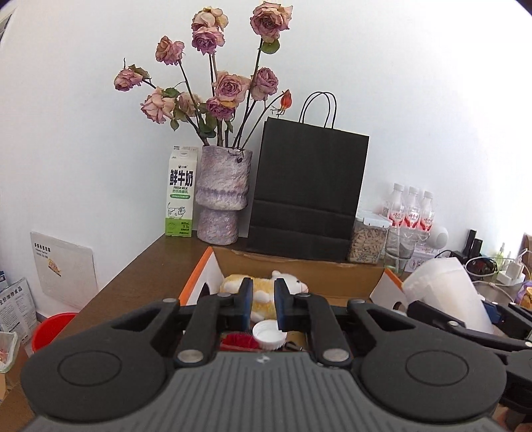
### x, y, z in cm of the vase relative to the camera (x right, y down, z forward)?
(-9.6, -8.6, 56.7)

